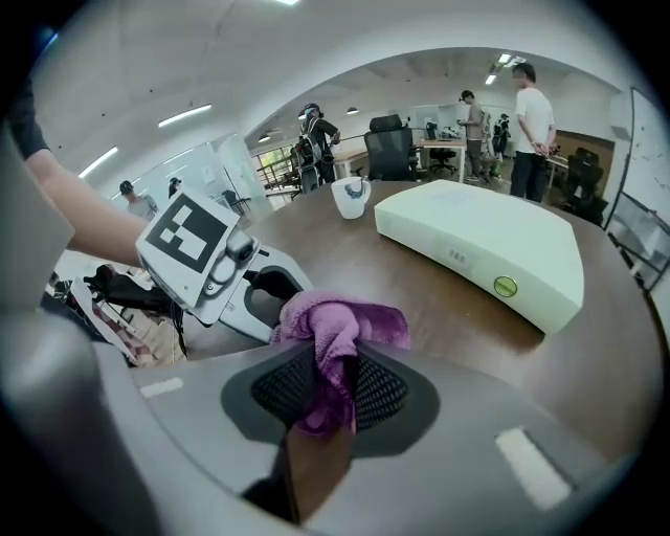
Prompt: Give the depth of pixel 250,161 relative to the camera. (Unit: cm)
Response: The camera is 443.4cm from pixel 250,161.

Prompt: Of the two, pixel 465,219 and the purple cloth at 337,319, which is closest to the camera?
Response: The purple cloth at 337,319 is nearer the lens.

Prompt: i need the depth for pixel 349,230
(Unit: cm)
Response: About 36.8cm from the camera.

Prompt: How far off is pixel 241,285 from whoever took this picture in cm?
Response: It's about 15.1cm away.

